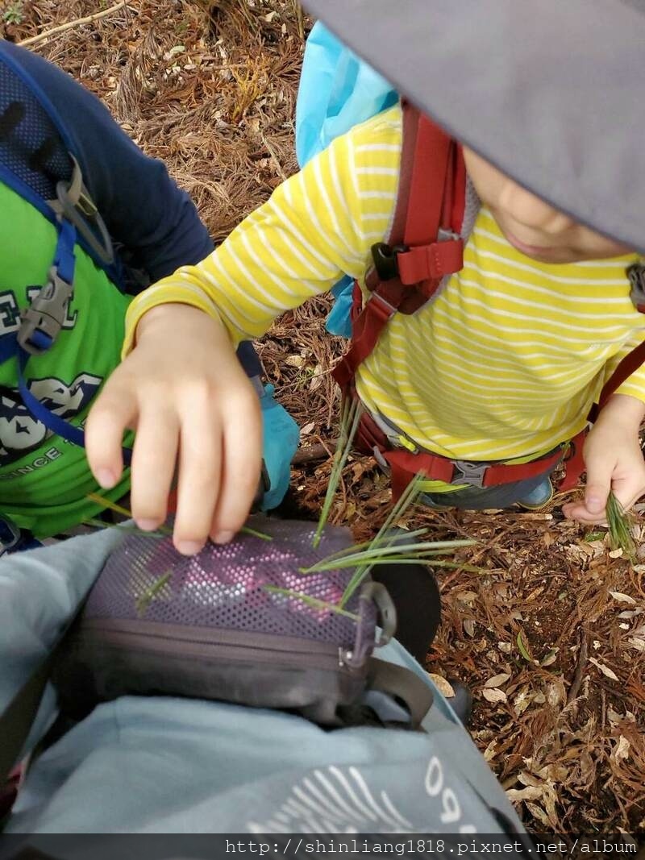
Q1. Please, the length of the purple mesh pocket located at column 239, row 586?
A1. 16.4 cm

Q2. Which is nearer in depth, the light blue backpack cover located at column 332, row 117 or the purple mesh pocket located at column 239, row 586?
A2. the purple mesh pocket

